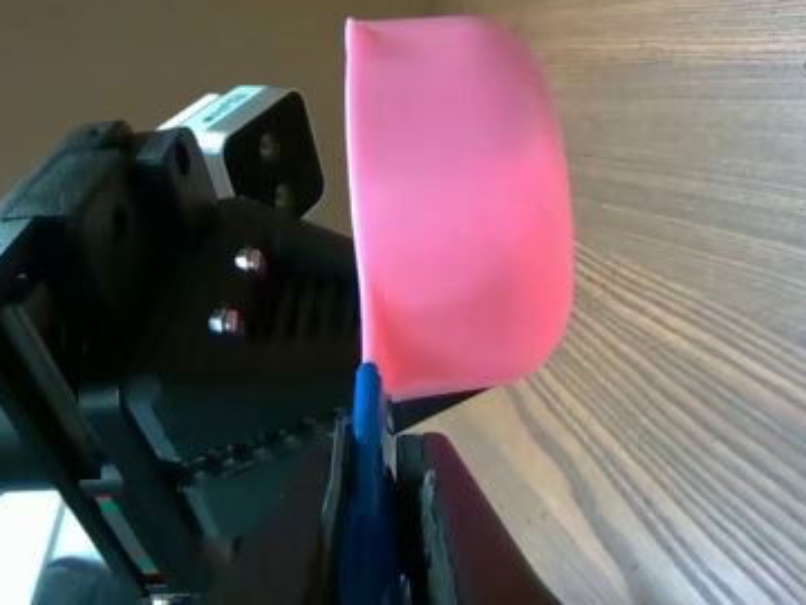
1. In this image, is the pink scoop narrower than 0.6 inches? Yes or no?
no
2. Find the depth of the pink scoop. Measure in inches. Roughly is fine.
4
